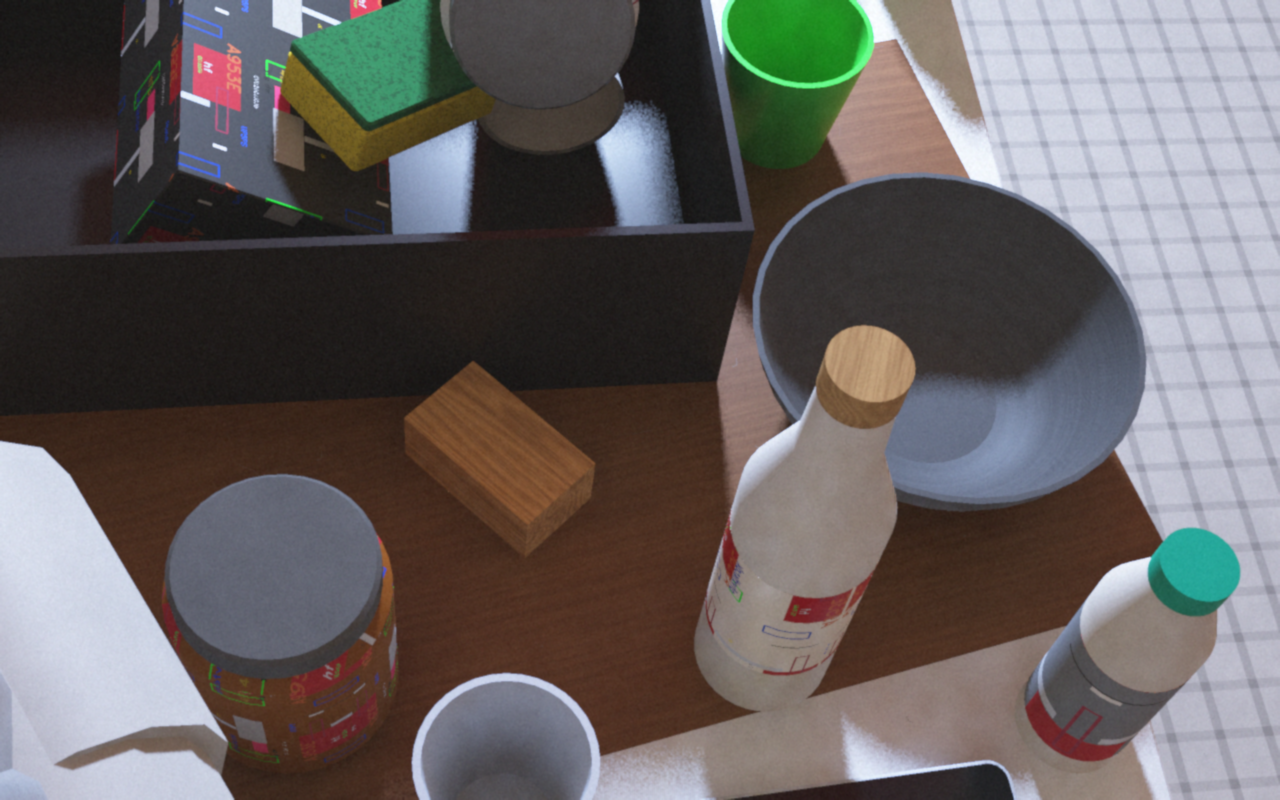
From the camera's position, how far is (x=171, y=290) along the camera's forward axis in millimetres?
710

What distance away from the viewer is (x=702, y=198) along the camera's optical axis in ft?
2.666

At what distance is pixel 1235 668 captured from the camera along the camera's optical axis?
1.457 m

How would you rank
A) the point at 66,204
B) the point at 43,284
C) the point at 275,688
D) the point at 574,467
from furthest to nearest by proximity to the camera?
the point at 66,204 → the point at 574,467 → the point at 43,284 → the point at 275,688

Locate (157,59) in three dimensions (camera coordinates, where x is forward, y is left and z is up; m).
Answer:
(0.772, 0.220, 0.155)

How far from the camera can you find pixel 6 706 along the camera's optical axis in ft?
1.580

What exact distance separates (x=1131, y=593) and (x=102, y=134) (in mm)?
553

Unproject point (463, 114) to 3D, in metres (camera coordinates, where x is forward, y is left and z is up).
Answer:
(0.789, 0.082, 0.133)

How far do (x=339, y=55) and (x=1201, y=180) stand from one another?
1.230 metres

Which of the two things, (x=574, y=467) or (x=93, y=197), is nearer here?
(x=574, y=467)

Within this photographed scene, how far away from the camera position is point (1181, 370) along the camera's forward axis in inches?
63.75

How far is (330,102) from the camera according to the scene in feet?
2.447

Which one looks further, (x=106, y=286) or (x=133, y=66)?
(x=133, y=66)

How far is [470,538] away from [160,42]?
26.8 cm

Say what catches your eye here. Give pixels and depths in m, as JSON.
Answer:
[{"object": "cup", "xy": [796, 55], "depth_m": 0.902}, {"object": "sponge", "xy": [381, 83], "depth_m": 0.751}]

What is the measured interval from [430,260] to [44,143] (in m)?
0.267

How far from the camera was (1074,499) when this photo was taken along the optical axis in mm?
806

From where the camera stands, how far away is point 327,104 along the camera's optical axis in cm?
74.8
